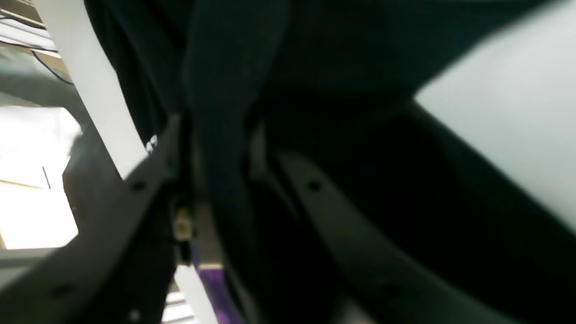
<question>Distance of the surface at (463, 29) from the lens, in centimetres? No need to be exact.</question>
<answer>21 cm</answer>
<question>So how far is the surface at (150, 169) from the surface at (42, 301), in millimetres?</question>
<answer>41 mm</answer>
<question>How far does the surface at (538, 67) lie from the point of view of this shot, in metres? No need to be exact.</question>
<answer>0.19 m</answer>
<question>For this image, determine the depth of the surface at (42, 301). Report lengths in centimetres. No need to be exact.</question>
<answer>5 cm</answer>
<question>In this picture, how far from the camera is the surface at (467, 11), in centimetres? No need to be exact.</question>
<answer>20 cm</answer>
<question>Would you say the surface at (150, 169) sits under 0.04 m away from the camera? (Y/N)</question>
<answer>N</answer>
